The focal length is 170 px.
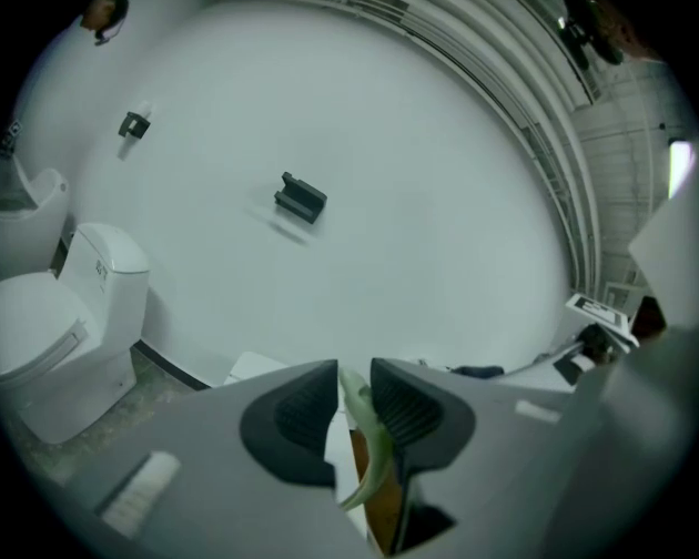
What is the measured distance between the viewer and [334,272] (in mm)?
676

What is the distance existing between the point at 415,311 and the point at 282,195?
767 millimetres

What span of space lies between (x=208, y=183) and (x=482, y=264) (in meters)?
1.450

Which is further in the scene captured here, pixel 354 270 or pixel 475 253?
pixel 475 253

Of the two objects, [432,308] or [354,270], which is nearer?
[354,270]

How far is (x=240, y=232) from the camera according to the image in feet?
1.887

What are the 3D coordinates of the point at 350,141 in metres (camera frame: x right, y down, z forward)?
(0.000, -0.593, 0.592)

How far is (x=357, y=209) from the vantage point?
0.651 meters

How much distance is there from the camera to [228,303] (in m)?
0.606

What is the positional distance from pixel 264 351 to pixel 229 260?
0.421 m

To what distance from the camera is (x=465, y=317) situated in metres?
0.876

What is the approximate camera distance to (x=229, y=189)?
1.755 ft

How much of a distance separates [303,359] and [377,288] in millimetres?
473

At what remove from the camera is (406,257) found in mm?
729

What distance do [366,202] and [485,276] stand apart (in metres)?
0.855

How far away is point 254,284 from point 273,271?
9.7cm

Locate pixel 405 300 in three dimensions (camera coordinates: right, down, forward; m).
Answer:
(0.267, 0.098, 0.764)

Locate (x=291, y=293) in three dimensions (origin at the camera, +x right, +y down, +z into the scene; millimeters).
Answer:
(-237, 57, 655)

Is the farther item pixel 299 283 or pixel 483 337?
pixel 483 337

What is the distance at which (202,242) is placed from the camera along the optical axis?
54.6 centimetres

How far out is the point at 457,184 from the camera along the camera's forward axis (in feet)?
2.375
